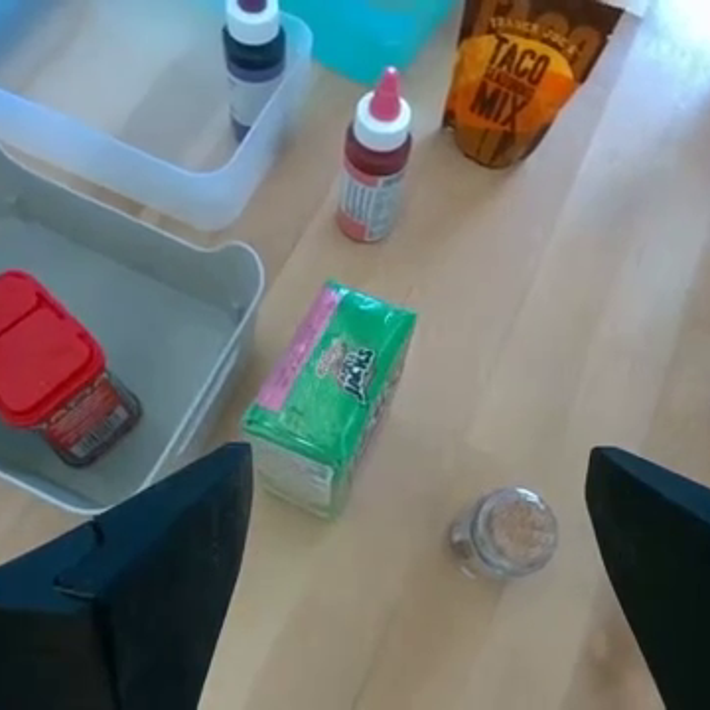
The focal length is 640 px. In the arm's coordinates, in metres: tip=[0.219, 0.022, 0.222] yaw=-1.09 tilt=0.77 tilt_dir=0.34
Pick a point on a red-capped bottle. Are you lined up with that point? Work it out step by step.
Red-capped bottle: pixel (377, 141)
Going straight down, the gripper lands at: (321, 583)
Gap right in the picture ≈ 0.016 m
Gap up in the picture ≈ 0.200 m
Picture right, in the arm's axes = (cos(yaw), sin(yaw)) = (cos(-1.09), sin(-1.09)) = (0.462, -0.887)
Picture up, in the arm's axes = (-sin(yaw), cos(yaw)) = (0.887, 0.462)
Move = gap right · picture right + gap up · picture up = 0.016 · (0.462, -0.887) + 0.200 · (0.887, 0.462) = (0.185, 0.078) m
New position = tip + move = (0.219, 0.022) + (0.185, 0.078) = (0.404, 0.100) m
Length of the move = √(0.185² + 0.078²) = 0.201 m
Lined up (within 0.02 m)? 0.201 ≥ 0.02, so no
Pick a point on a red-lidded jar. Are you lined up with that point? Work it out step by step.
Red-lidded jar: pixel (26, 354)
Going straight down, the gripper lands at: (321, 583)
Gap right in the picture ≈ -0.130 m
Gap up in the picture ≈ 0.082 m
Picture right, in the arm's axes = (cos(yaw), sin(yaw)) = (cos(-1.09), sin(-1.09)) = (0.462, -0.887)
Picture up, in the arm's axes = (-sin(yaw), cos(yaw)) = (0.887, 0.462)
Move = gap right · picture right + gap up · picture up = -0.130 · (0.462, -0.887) + 0.082 · (0.887, 0.462) = (0.013, 0.153) m
New position = tip + move = (0.219, 0.022) + (0.013, 0.153) = (0.232, 0.175) m
Length of the move = √(0.013² + 0.153²) = 0.154 m
Lined up (within 0.02 m)? 0.154 ≥ 0.02, so no
